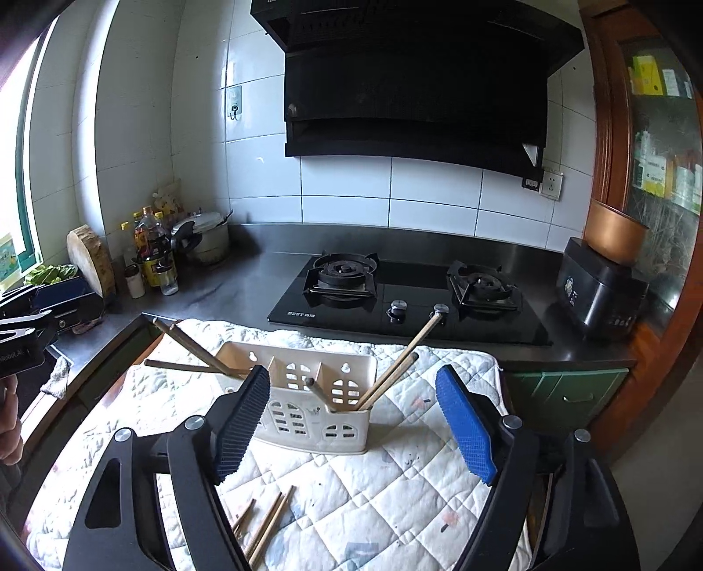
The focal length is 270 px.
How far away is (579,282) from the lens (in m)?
0.573

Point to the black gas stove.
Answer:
(409, 299)

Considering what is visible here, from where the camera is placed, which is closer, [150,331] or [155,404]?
[155,404]

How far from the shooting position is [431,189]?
871mm

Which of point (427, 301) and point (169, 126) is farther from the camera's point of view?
point (169, 126)

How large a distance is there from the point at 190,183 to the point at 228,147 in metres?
0.264

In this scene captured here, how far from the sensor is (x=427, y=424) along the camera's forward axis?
0.376 metres

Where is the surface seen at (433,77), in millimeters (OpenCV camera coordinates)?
(258, -683, 597)

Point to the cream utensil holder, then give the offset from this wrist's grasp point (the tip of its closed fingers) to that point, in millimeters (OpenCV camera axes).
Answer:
[308, 422], offset (-51, 110, 167)

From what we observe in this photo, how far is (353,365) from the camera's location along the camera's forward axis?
0.320m

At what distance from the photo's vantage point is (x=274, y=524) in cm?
23.4

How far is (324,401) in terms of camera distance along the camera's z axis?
0.268 meters

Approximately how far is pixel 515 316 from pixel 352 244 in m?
0.624

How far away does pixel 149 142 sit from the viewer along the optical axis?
2.510 feet

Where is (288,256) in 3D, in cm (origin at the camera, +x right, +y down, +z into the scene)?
(-23.6, -16.3, 101.7)

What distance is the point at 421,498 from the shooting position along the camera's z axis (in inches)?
10.65

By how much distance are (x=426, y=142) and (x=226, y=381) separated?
843 mm

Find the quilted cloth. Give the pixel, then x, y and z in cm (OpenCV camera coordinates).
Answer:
[396, 483], at (6.0, 24.3, 29.3)

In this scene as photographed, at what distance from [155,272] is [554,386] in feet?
4.084

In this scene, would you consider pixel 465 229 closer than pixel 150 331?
No
